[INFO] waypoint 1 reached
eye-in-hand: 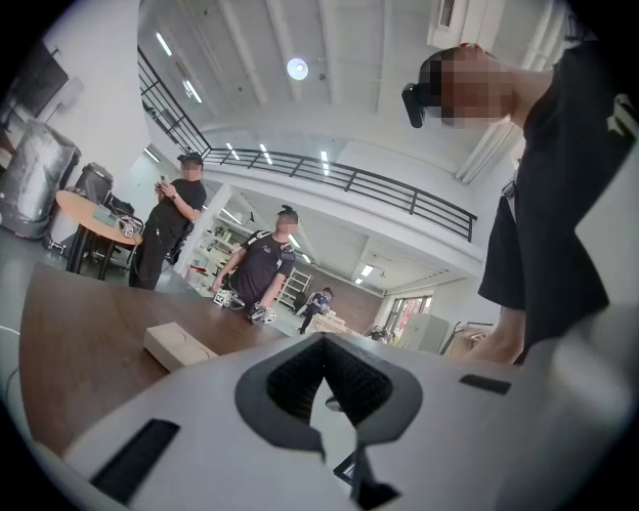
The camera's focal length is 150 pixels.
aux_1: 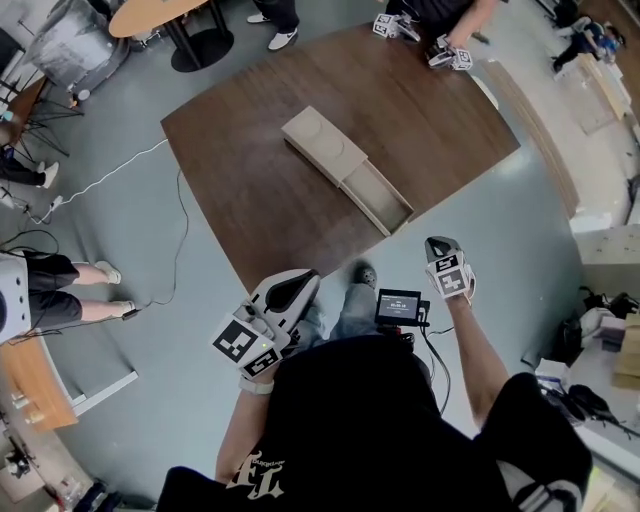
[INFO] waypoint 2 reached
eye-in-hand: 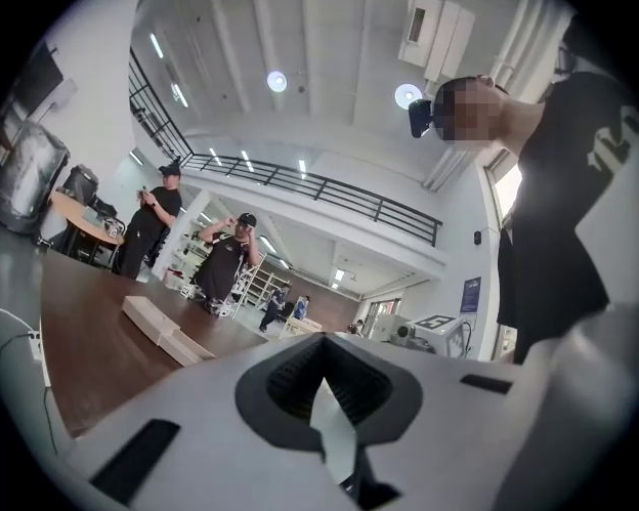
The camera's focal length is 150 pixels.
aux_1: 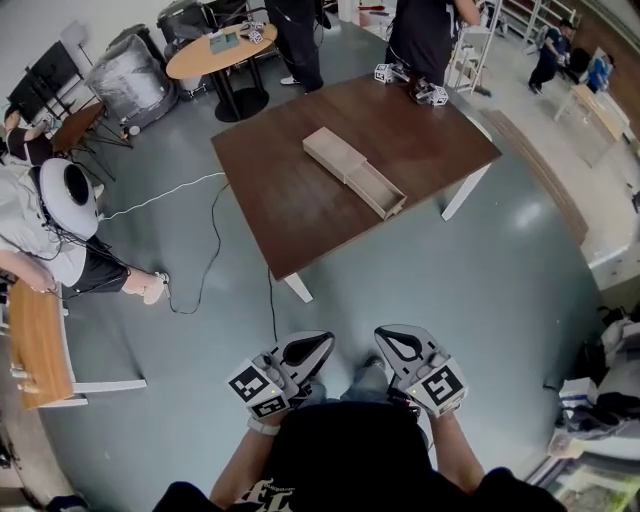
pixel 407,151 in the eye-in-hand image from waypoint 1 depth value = 311 cm
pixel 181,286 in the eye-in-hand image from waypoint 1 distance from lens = 243 cm
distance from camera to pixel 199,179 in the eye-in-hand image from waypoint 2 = 316 cm
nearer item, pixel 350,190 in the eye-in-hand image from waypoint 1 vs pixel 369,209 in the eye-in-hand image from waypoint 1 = pixel 369,209 in the eye-in-hand image from waypoint 1
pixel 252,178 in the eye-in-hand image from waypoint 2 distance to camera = 324 cm
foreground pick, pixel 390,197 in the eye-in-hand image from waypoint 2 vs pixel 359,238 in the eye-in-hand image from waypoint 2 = pixel 359,238 in the eye-in-hand image from waypoint 2
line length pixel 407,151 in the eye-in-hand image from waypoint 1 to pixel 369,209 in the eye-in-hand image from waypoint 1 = 243 cm
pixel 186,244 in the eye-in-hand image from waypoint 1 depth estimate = 268 cm
